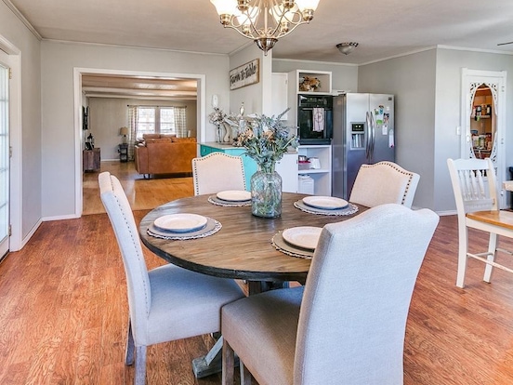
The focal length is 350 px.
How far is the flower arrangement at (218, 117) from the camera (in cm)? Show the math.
Edges: (217, 107), (217, 125)
True span ≈ 27.5 cm
Apparent span = 125 - 107 = 18 px
Distance = focal length · true span / apparent span = 350 · 27.5 / 18 = 534.7 cm
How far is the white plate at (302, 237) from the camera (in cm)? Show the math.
Edges: (281, 233), (318, 239)
True span ≈ 15.1 cm
Apparent span = √((318 - 281)² + (239 - 233)²) = 37 px
Distance = focal length · true span / apparent span = 350 · 15.1 / 37 = 142.8 cm
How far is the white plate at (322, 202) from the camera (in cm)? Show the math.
Edges: (301, 200), (348, 204)
True span ≈ 26.3 cm
Apparent span = √((348 - 301)² + (204 - 200)²) = 47 px
Distance = focal length · true span / apparent span = 350 · 26.3 / 47 = 195.9 cm
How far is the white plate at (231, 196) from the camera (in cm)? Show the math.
Edges: (216, 196), (251, 196)
True span ≈ 22.0 cm
Apparent span = 251 - 216 = 35 px
Distance = focal length · true span / apparent span = 350 · 22.0 / 35 = 220.0 cm
